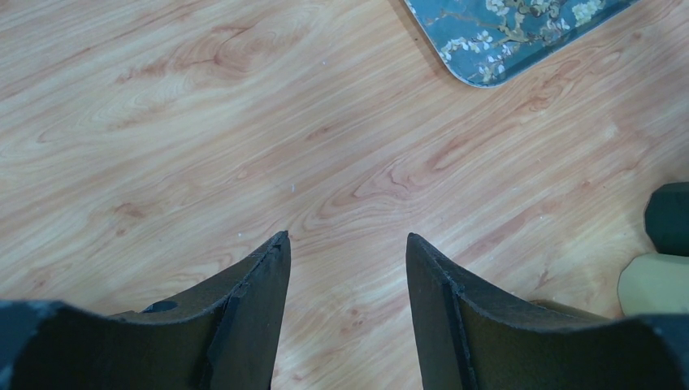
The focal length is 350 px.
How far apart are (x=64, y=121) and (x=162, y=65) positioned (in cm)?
9.7

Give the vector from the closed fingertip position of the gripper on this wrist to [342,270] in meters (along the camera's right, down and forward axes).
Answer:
(-0.006, 0.049, 0.178)

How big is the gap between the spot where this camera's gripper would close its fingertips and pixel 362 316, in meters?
0.201

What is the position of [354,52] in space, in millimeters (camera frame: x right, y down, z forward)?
(4, -144, 345)

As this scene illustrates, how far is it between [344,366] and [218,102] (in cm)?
27.0

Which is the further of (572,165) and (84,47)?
(572,165)

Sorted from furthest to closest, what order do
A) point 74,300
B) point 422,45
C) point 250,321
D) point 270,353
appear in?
point 422,45
point 74,300
point 270,353
point 250,321

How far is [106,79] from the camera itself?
0.313m

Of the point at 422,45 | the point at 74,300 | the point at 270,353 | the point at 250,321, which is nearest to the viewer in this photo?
the point at 250,321

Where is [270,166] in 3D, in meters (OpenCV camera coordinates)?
(-0.074, -0.030, 0.326)

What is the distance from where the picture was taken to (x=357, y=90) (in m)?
0.342

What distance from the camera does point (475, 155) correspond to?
35.3cm

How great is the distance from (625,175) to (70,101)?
55.1 cm

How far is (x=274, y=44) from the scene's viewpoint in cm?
33.5

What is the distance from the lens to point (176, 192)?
0.314 metres

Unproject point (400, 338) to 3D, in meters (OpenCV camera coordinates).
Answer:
(0.047, 0.132, 0.330)

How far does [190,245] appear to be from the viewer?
1.025ft

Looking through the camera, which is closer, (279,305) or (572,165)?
(279,305)

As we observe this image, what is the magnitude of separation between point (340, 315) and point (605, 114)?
352 millimetres

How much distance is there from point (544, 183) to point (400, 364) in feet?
0.764

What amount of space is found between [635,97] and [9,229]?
0.625 meters

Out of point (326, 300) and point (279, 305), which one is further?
point (326, 300)

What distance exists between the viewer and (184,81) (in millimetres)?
322

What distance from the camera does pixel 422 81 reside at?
351 millimetres

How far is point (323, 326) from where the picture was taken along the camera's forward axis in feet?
1.056

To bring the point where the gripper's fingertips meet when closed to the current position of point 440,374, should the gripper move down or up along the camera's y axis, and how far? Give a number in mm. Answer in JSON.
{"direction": "down", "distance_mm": 29}

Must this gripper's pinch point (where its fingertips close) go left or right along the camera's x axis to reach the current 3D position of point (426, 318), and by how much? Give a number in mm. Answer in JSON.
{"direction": "right", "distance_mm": 25}
